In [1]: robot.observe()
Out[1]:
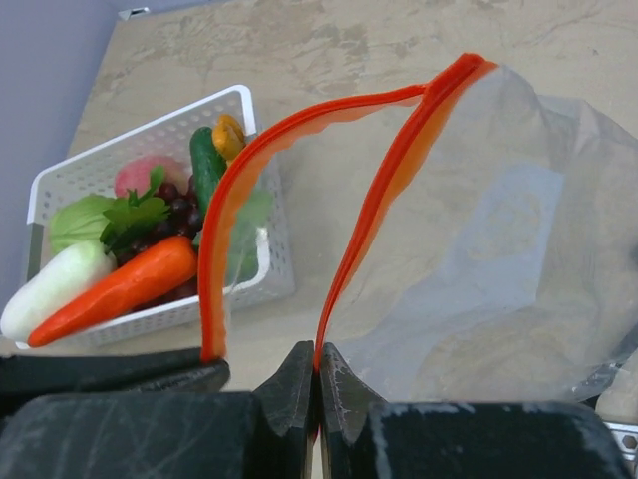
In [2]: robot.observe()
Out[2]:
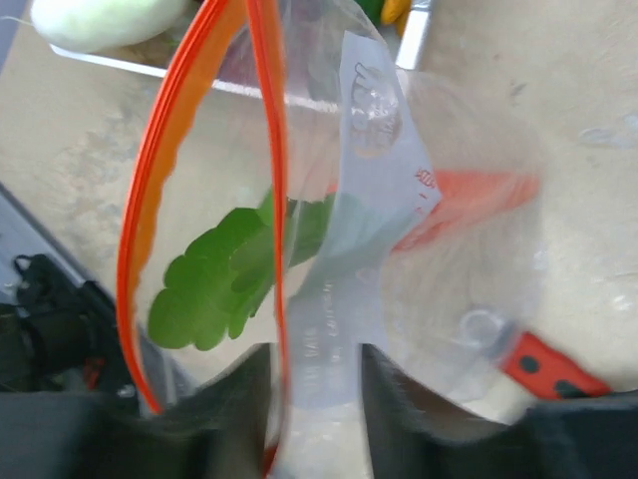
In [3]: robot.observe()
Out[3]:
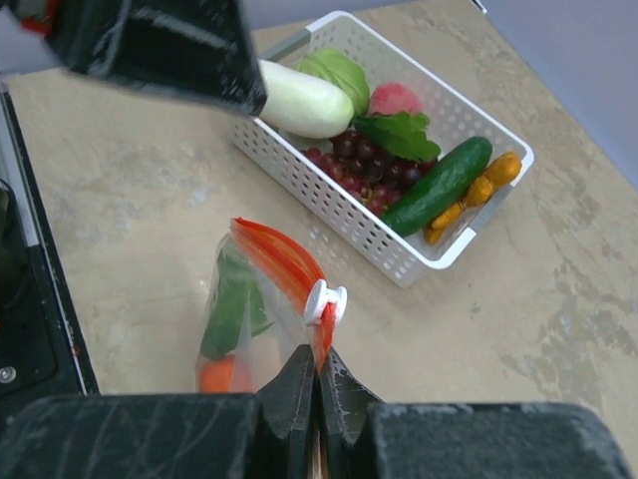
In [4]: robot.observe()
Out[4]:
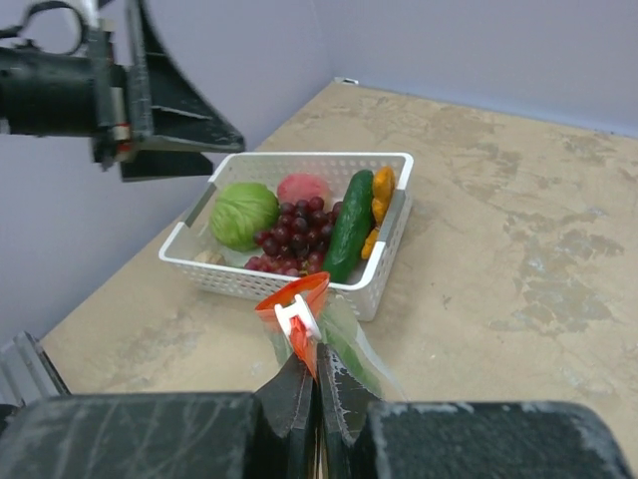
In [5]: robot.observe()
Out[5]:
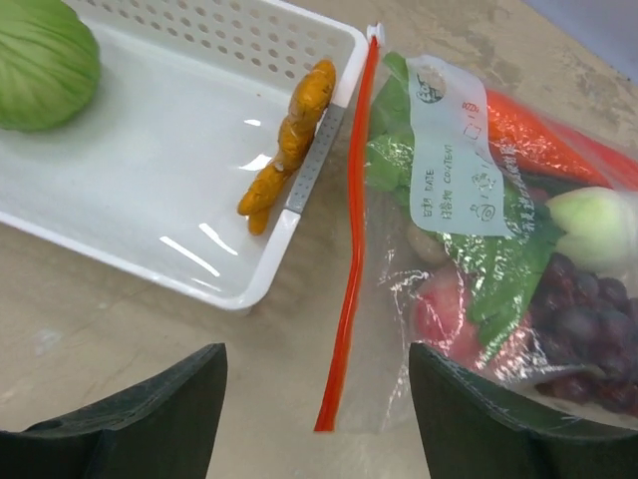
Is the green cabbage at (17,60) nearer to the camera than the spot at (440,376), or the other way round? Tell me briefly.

The nearer one is the spot at (440,376).

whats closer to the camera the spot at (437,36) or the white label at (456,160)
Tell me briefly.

The white label at (456,160) is nearer the lens.

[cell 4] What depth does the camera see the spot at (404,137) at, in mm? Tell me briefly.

It's roughly 705 mm from the lens.

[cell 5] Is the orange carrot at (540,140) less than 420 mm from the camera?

Yes.

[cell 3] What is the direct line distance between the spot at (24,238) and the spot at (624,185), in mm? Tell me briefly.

Roughly 741 mm.

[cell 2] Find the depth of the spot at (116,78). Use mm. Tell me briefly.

433 mm.

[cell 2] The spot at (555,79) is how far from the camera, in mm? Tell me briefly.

I'd say 296 mm.

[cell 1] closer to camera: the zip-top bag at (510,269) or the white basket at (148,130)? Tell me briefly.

I'd say the zip-top bag.

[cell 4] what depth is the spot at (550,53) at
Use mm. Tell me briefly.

It's 577 mm away.

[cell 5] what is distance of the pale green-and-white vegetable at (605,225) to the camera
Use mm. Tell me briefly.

Approximately 248 mm.

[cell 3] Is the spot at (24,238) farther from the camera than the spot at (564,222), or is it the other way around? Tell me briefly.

The spot at (564,222) is farther.

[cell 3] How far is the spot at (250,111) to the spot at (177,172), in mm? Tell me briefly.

About 322 mm, straight-line.

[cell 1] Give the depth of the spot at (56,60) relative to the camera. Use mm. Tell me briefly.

About 638 mm.

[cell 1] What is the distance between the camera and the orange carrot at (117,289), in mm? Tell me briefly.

Depth: 385 mm.

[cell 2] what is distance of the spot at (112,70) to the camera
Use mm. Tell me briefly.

It's roughly 433 mm from the lens.

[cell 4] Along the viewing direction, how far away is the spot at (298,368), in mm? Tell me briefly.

About 111 mm.

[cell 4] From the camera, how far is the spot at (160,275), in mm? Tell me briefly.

Maybe 665 mm.

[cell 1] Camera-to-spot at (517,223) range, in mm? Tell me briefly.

That's 354 mm.

